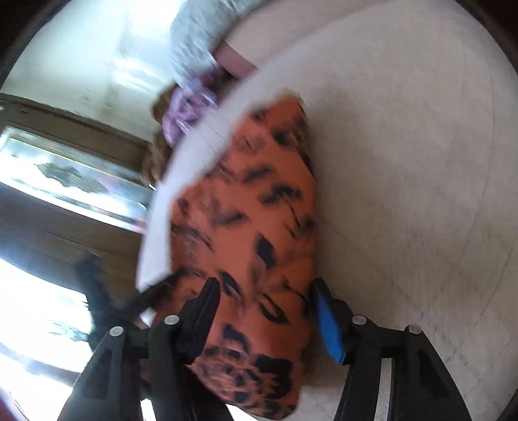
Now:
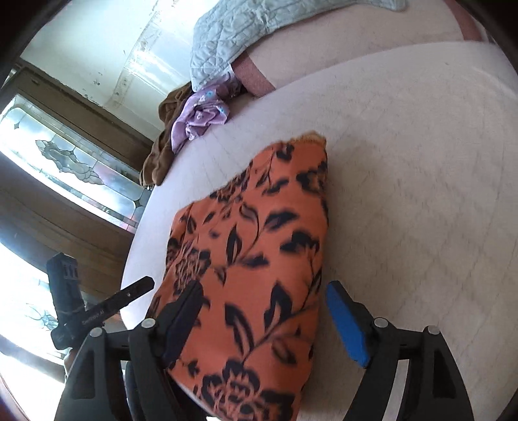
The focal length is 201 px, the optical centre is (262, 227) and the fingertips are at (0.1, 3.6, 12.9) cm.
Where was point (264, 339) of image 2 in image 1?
[253, 298]
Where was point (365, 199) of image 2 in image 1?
[349, 145]
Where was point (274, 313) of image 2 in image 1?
[260, 268]
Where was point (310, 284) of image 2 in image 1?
[295, 232]
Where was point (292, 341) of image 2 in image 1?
[279, 295]
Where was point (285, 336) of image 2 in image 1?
[271, 289]
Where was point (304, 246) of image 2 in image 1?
[282, 195]
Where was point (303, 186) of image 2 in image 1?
[279, 141]
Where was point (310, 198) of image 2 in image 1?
[288, 151]
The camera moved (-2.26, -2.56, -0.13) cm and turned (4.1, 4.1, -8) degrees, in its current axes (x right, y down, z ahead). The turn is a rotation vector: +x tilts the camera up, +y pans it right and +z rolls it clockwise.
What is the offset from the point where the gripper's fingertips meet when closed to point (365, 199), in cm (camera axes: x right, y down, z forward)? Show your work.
Same point in image 1: (349, 145)
Lens distortion: noticeable, but triangulation still works here
Without the rotation = (349, 145) rotated by (-4.1, -4.1, 8) degrees = (340, 174)
Shift in x = 340 - 365 = -25 px
Pixels from centre = 340 - 262 = 78 px
Depth = (focal length · move right - pixels from centre · move ahead) / shift = (201 · (-2.26) - 78 · (-0.13)) / (-25) = (-454.26 - (-10.14)) / (-25) = -444.12 / (-25) = 17.8 cm
Right of the camera ≈ 10.3 cm
Down from the camera ≈ -2.8 cm
From the fingertips = (right, down, depth) - fingertips = (10.3, -2.8, 17.8) - (0.1, 3.6, 12.9) = (10.2, -6.4, 4.9) cm
Would the fingertips close on that exact spot? no
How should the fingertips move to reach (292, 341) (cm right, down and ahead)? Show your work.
Same point in image 1: (279, 295)
Lens distortion: too large to triangulate
Estimated depth ≈ 11.1 cm
Right of the camera ≈ 1.9 cm
Down from the camera ≈ 7.3 cm
From the fingertips = (right, down, depth) - fingertips = (1.9, 7.3, 11.1) - (0.1, 3.6, 12.9) = (1.8, 3.7, -1.8) cm
Would the fingertips close on that exact spot? no
